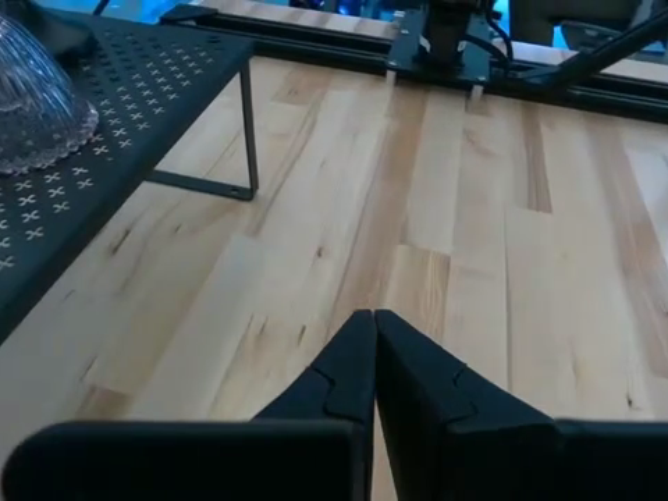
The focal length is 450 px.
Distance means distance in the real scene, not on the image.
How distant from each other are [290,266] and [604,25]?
80.03 inches

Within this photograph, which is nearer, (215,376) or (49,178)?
(49,178)

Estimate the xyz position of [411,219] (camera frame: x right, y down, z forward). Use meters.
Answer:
(0.070, -0.028, 0.410)

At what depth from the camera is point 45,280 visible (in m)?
0.169

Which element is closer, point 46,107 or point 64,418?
point 46,107

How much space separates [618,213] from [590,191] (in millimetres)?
36

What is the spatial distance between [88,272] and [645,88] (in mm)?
675

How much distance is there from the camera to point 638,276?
37.6 centimetres

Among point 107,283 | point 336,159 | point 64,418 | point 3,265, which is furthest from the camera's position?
point 336,159

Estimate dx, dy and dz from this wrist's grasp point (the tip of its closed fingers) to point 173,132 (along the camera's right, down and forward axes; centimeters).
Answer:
(-9.6, -8.3, 13.0)

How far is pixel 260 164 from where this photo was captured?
0.457 meters

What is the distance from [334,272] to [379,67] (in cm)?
36.3

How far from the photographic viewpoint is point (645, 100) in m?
0.563

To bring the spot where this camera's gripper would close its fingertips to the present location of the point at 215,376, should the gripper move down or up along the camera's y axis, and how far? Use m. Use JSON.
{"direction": "down", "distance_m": 0.062}

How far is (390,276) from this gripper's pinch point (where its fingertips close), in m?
0.254

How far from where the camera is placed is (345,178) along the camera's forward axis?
447 millimetres

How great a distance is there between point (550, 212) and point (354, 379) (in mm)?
417

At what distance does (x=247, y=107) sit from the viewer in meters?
0.349

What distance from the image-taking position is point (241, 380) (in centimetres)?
29.1

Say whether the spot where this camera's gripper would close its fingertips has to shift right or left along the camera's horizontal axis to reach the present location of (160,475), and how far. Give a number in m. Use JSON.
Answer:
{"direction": "left", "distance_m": 0.024}

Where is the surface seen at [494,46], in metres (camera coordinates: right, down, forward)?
(0.201, -0.255, 0.563)

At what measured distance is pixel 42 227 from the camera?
179 mm

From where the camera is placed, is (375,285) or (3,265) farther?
(375,285)

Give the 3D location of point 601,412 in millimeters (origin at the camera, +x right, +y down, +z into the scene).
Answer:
(174, 106, 289)

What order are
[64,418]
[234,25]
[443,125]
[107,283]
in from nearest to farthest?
1. [64,418]
2. [107,283]
3. [443,125]
4. [234,25]

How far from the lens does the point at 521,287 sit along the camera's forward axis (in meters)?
0.360

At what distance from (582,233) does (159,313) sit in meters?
0.369
